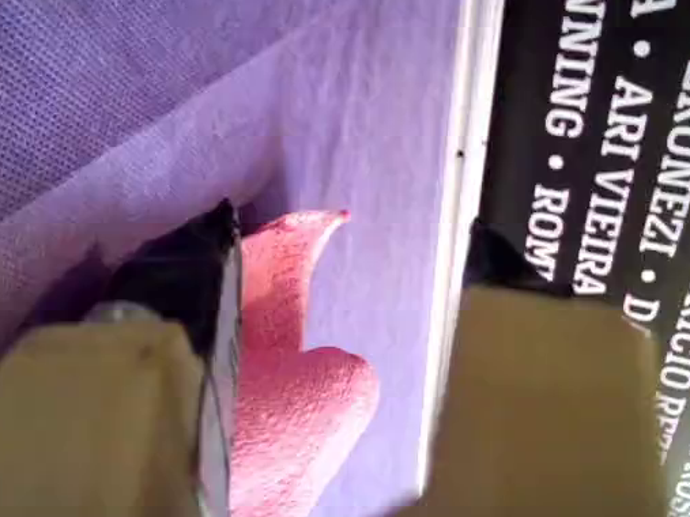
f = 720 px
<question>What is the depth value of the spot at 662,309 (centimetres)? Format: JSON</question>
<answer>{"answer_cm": 58.5}</answer>
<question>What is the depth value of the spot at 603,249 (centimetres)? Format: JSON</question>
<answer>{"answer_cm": 57.7}</answer>
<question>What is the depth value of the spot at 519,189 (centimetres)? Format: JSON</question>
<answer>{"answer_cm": 57.6}</answer>
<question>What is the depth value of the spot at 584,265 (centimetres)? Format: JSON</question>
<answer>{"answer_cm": 59.1}</answer>
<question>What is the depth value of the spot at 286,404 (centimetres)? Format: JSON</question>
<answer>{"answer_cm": 22.0}</answer>
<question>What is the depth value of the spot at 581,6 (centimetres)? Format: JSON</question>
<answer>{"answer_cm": 48.1}</answer>
